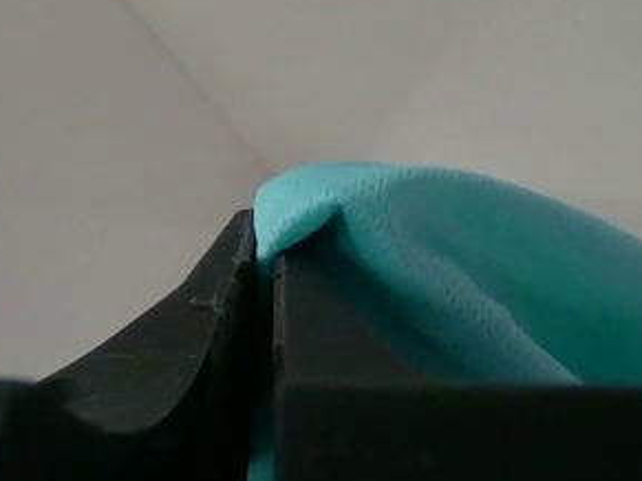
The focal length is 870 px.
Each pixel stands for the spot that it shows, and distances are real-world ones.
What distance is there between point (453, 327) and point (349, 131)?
0.780 m

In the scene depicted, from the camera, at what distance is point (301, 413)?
1.39 inches

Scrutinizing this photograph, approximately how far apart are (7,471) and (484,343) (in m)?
0.097

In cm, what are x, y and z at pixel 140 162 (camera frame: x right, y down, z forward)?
(-19.9, -8.7, 94.8)

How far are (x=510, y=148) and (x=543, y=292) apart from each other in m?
0.655

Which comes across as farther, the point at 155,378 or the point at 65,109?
the point at 65,109

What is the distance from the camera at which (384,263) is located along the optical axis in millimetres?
123

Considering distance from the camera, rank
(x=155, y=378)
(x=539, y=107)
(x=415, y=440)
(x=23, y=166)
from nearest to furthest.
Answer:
(x=415, y=440)
(x=155, y=378)
(x=539, y=107)
(x=23, y=166)

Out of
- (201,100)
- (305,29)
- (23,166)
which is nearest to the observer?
(305,29)

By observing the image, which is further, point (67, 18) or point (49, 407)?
point (67, 18)

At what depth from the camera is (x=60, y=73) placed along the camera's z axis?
875 mm

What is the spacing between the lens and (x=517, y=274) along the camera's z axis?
134 millimetres

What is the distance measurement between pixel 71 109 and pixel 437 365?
2.712 ft

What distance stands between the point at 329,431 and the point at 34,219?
88.9cm

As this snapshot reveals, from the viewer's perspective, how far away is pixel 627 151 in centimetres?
68.9

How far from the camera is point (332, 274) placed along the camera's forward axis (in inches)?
4.96

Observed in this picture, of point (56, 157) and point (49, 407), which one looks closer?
point (49, 407)

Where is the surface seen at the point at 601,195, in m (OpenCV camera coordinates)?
(0.244, -0.040, 0.760)

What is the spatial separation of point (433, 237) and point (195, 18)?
0.785 meters

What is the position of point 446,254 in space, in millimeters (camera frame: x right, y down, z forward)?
(18, 2, 128)

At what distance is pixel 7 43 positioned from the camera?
2.736 ft

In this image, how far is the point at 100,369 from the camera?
8.4 cm

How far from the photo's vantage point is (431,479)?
33 millimetres
